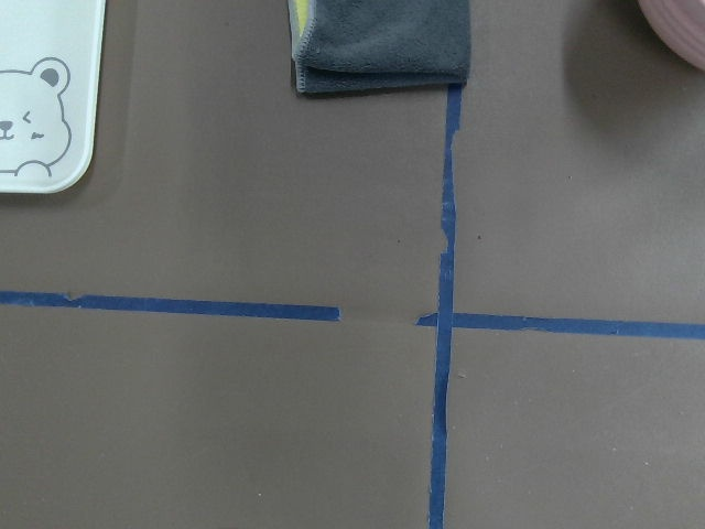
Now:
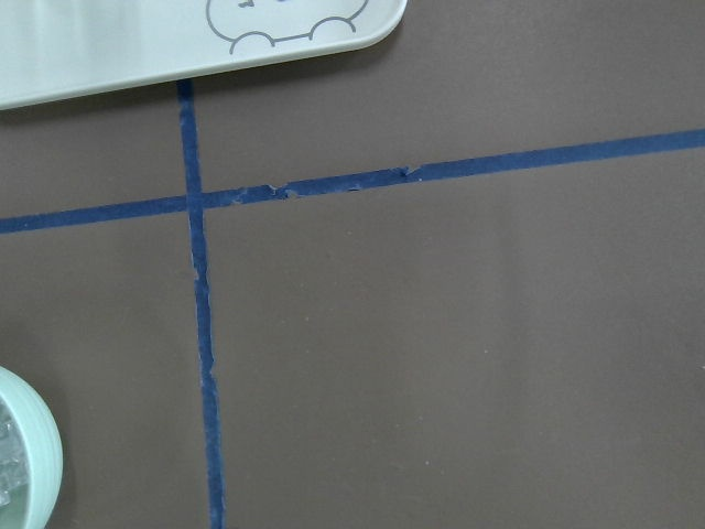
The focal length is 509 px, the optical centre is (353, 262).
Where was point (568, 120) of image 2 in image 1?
[200, 279]
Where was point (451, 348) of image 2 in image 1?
[78, 448]
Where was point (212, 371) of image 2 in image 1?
out of view
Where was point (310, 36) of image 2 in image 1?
[15, 173]
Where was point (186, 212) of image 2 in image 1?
out of view
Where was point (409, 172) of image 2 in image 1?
[71, 299]
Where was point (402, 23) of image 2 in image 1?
[88, 176]
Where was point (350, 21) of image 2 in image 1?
[48, 167]
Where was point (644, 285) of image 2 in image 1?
[230, 421]
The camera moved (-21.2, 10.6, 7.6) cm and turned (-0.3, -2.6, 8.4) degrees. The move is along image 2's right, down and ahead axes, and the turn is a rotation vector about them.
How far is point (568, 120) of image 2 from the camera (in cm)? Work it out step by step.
In image 1: (200, 279)
Lens distortion: small
With the camera's turn undone = (200, 279) rotated by (0.3, 2.6, -8.4) degrees = (229, 296)
Shift in x = 229 - 568 = -339 px
Pixels from centre = 229 - 353 = -124 px
Depth = (focal length * move right - pixels from centre * move ahead) / shift = (509 * (-21.2) - (-124) * 7.6) / (-339) = (-10790.8 - (-942.4)) / (-339) = -9848.4 / (-339) = 29.1 cm
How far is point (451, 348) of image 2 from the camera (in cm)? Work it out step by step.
In image 1: (78, 448)
Lens distortion: small
With the camera's turn undone = (78, 448) rotated by (0.3, 2.6, -8.4) degrees = (136, 477)
Shift in x = 136 - 451 = -315 px
Pixels from centre = 136 - 353 = -217 px
Depth = (focal length * move right - pixels from centre * move ahead) / shift = (509 * (-21.2) - (-217) * 7.6) / (-315) = (-10790.8 - (-1649.2)) / (-315) = -9141.6 / (-315) = 29.0 cm
